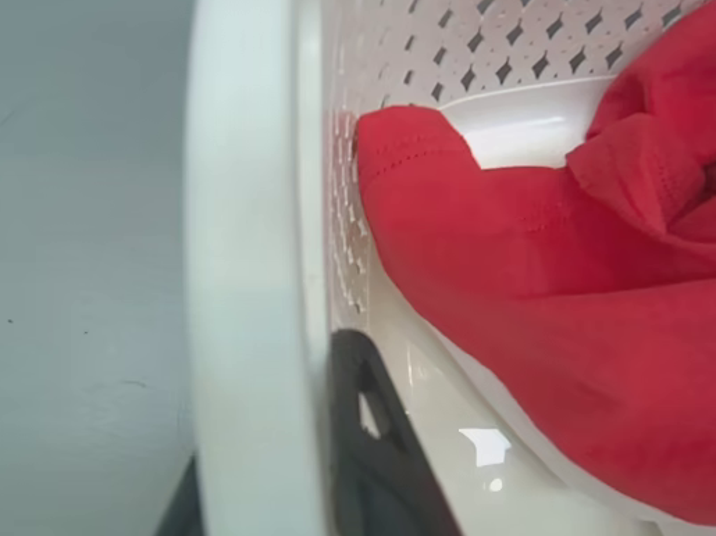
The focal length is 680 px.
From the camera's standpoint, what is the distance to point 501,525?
19.2 cm

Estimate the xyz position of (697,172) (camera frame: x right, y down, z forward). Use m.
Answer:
(0.081, -0.022, 0.170)

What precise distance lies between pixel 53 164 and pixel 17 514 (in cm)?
12.4

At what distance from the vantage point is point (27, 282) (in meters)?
0.230

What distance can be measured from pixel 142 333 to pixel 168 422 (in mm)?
32

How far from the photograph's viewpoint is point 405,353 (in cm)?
19.1

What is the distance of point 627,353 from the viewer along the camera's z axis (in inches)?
5.49

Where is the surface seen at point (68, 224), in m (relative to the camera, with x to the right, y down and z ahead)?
(-0.102, -0.015, 0.235)

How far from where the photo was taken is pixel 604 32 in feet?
0.607

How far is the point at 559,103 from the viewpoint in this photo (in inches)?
7.96

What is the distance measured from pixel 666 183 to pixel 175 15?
0.178m

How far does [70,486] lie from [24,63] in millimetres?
153

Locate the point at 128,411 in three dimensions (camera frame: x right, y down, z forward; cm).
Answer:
(-7.9, 5.0, 22.6)

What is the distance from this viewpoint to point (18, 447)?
0.721 feet

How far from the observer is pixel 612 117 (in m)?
0.192

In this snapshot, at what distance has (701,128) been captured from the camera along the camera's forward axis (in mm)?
175
